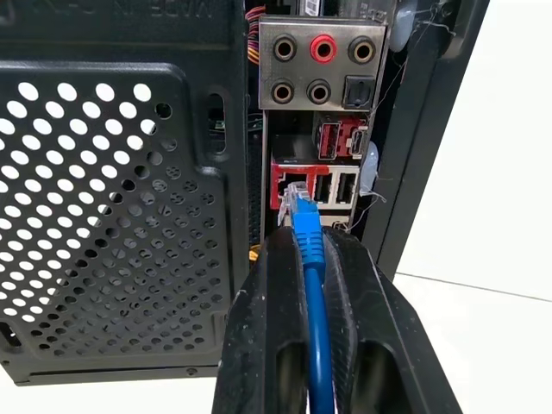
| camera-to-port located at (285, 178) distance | 12.7 centimeters |
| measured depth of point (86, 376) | 18.2 centimeters |
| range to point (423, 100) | 11.1 centimeters |
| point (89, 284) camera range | 14.4 centimeters |
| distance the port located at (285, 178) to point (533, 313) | 23.0 centimeters |
